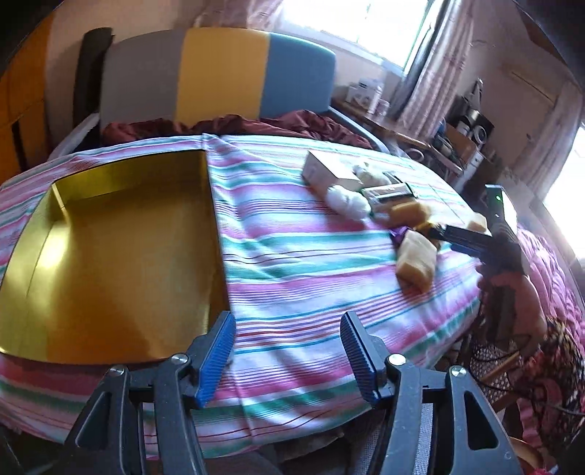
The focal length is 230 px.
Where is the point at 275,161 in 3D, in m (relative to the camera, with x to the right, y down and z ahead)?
(-0.024, -0.183, 0.410)

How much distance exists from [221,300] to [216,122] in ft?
1.518

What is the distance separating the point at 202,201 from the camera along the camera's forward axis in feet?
0.935

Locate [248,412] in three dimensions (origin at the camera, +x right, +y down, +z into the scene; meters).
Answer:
(-0.031, 0.125, 0.145)

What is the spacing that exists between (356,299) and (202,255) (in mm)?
176

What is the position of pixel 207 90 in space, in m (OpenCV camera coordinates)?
(-0.334, -0.693, 0.714)

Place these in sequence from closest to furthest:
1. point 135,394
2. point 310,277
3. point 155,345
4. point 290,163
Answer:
point 135,394 < point 155,345 < point 310,277 < point 290,163

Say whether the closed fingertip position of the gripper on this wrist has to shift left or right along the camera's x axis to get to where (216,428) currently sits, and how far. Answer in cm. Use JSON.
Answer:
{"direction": "left", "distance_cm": 5.5}

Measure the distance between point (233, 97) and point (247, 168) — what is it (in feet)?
2.297

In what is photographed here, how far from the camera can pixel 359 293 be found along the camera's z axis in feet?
0.807

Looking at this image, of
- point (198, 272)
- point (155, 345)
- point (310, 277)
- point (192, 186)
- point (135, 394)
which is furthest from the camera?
point (192, 186)

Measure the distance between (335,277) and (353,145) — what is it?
694mm

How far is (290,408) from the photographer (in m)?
0.157

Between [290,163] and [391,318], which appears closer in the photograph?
[391,318]

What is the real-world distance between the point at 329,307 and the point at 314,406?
0.332ft

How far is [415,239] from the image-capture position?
27.7 centimetres

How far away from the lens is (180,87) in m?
0.658

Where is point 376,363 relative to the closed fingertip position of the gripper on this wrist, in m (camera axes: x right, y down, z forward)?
(0.034, 0.006, -0.057)

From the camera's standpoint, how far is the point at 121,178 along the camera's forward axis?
253 mm

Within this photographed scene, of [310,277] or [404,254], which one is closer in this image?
[310,277]

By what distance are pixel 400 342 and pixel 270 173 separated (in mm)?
319

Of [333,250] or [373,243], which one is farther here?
[373,243]

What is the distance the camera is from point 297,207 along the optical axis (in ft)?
1.064

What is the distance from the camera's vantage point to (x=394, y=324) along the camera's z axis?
228 mm

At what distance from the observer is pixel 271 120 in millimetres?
639

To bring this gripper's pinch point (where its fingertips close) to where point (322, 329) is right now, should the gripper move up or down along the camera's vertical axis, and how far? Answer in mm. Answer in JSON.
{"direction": "down", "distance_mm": 37}

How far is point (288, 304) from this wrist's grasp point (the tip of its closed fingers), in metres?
0.088
